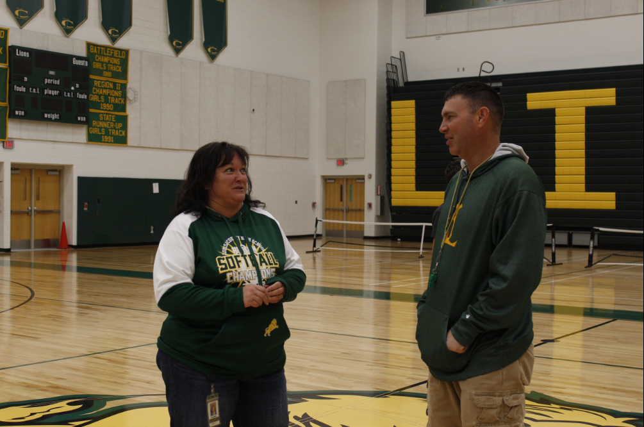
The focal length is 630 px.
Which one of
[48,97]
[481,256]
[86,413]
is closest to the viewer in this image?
[481,256]

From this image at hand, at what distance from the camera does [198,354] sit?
8.25 ft

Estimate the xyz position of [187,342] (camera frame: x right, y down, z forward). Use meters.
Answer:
(-0.54, 0.52, 2.54)

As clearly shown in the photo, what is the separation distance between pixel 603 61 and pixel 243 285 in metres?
20.4

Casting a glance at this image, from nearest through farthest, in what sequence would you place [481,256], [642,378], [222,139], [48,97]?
1. [481,256]
2. [642,378]
3. [48,97]
4. [222,139]

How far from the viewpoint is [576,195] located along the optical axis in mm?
19484

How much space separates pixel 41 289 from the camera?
1025 cm

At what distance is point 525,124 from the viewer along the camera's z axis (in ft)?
66.0

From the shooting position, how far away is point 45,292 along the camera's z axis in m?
9.92

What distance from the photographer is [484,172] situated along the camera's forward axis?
7.95 feet

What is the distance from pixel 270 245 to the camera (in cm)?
275

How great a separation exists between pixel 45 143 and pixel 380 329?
13.3m

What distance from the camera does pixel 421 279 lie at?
12117mm

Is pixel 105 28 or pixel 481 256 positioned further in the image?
pixel 105 28

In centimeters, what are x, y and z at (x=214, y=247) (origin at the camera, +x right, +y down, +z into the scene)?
(-44, 14, 258)

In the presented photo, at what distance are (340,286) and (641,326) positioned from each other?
4932mm

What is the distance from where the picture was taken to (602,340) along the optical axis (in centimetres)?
673

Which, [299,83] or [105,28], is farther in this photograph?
[299,83]

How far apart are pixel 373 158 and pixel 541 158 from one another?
598 cm

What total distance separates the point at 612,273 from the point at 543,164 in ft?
23.6

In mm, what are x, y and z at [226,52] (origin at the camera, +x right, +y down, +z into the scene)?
(-3259, -5480, 21531)

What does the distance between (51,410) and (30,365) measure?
1.43 m

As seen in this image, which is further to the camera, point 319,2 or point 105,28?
point 319,2
